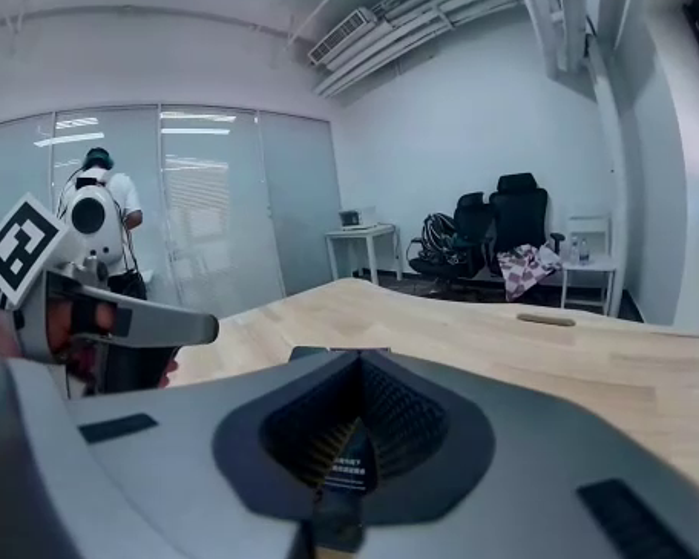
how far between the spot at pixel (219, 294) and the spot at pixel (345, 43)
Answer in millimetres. Approximately 3105 millimetres
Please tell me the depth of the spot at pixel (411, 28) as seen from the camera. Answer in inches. Approximately 55.0 inches
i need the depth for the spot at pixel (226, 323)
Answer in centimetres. Approximately 63.8 centimetres
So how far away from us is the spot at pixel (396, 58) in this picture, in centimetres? Approximately 207.1 centimetres
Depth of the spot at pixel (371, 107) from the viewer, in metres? Approximately 2.557 metres
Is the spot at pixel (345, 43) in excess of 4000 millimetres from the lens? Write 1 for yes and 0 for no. 0
